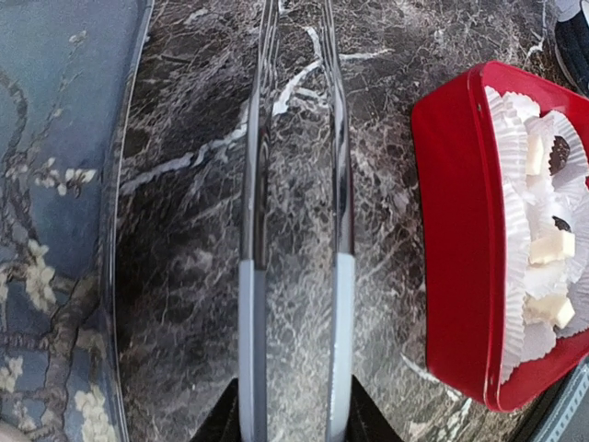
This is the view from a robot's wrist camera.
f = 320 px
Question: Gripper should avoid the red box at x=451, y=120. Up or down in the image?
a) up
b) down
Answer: b

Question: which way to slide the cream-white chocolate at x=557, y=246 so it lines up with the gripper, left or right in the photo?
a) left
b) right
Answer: a

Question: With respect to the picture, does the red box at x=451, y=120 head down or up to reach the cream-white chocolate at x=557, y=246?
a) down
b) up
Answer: a

